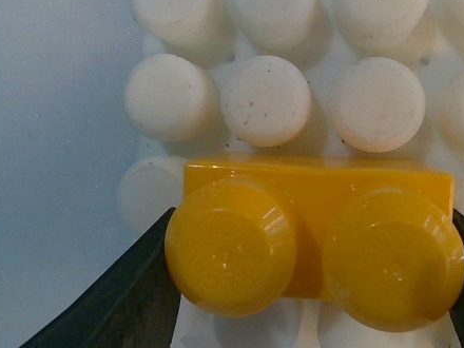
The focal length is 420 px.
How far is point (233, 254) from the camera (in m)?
0.077
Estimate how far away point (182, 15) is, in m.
0.121
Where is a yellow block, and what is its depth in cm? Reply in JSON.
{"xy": [355, 233], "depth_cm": 7.4}
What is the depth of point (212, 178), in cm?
9.1
